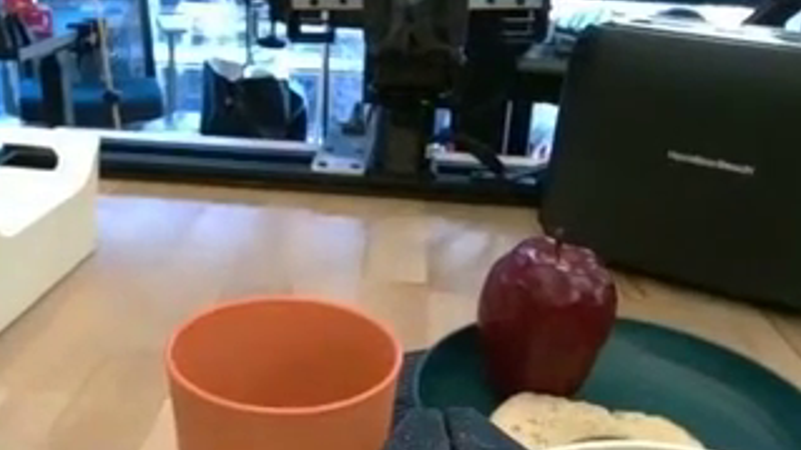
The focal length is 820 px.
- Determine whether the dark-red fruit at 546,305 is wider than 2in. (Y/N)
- Y.
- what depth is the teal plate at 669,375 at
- 44.3cm.
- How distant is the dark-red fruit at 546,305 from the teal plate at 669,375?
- 10.6cm.
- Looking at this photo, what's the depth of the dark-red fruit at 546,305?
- 38.5cm.
